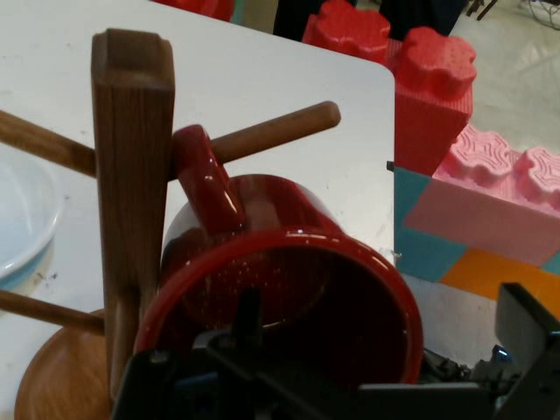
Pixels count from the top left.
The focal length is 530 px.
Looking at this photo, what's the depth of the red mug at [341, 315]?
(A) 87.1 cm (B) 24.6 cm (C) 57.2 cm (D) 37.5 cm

B

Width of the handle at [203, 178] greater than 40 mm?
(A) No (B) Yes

A

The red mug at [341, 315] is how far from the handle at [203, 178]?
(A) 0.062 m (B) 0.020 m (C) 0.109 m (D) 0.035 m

C

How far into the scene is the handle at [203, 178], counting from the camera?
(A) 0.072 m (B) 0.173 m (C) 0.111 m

B

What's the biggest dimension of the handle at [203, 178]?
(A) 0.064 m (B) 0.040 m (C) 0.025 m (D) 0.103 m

B

